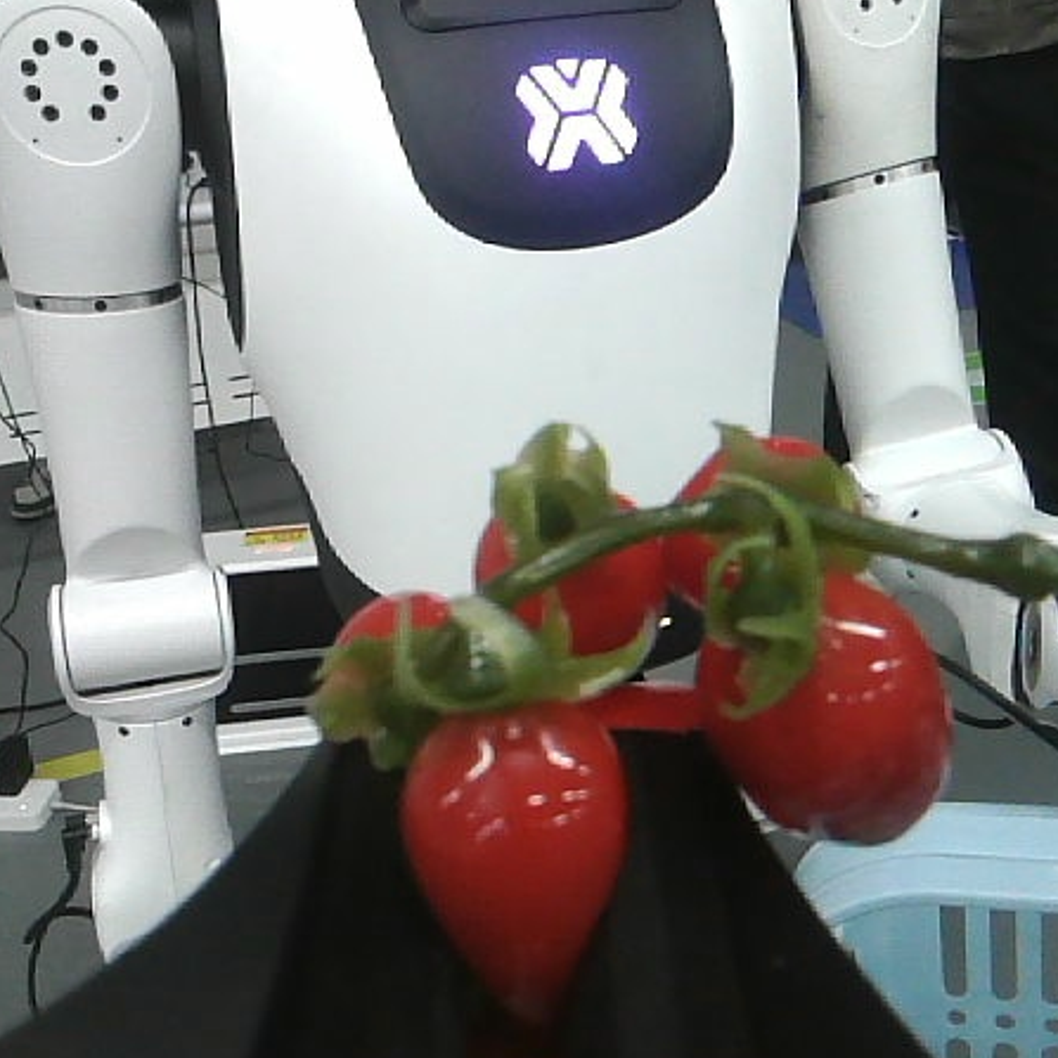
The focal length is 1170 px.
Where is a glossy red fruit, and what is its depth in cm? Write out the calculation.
Location: (843, 758)
Edges: (733, 778), (935, 663)
Apparent span = sqrt((935 - 733)^2 + (778 - 663)^2) = 232 px
True span: about 1.9 cm
Distance = focal length * true span / apparent span = 1170 * 1.9 / 232 = 9.6 cm
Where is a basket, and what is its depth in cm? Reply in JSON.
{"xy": [1007, 924], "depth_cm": 38.5}
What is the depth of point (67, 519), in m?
0.631
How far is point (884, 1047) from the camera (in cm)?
7.5
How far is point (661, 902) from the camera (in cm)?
8.7
